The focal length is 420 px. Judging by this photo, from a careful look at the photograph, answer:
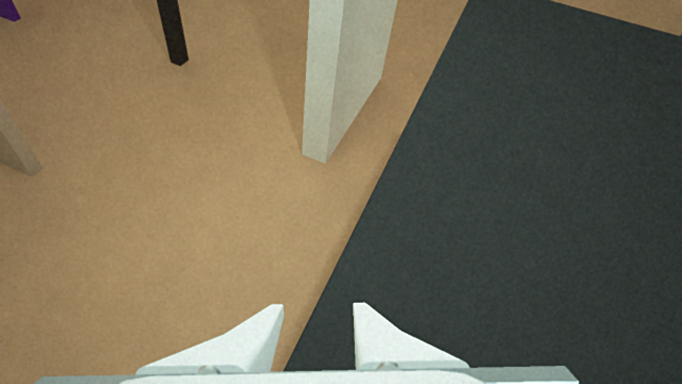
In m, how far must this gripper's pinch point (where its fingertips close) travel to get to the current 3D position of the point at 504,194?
0.351

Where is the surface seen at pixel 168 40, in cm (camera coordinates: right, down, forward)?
(-70.4, -62.1, 170.1)

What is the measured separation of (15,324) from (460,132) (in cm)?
115.6

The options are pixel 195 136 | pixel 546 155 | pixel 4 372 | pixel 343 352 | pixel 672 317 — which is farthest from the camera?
pixel 195 136

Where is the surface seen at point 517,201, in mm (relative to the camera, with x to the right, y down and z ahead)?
(182, 9, 430)

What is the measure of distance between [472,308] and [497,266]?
0.053 m

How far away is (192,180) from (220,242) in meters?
0.271

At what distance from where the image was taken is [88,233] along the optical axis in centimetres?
121.4

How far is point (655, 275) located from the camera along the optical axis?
0.387 meters

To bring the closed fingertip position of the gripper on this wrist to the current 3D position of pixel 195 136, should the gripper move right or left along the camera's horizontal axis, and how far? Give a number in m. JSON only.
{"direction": "left", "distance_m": 0.525}

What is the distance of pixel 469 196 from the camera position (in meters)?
0.427

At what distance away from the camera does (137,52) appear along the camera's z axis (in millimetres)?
1815

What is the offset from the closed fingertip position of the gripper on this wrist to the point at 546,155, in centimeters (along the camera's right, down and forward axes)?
(24.5, -8.0, 34.9)

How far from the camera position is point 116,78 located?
66.37 inches

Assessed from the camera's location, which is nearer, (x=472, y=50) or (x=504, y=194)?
(x=504, y=194)

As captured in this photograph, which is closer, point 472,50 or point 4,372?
point 472,50

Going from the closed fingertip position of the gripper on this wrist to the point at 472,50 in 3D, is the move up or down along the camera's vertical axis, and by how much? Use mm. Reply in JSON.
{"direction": "up", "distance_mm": 248}

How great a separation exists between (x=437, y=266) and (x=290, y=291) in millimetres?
853

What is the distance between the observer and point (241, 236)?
126.3cm

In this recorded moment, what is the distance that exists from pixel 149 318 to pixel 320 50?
852mm

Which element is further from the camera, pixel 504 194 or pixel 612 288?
pixel 504 194

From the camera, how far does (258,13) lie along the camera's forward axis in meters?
2.151

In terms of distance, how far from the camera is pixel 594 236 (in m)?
0.411

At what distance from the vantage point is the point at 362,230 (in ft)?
1.261

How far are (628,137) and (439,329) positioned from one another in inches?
15.18

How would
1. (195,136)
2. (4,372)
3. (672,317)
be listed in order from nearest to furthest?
(672,317) → (4,372) → (195,136)

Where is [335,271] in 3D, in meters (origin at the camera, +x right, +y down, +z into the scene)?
(-0.005, 0.068, 0.354)
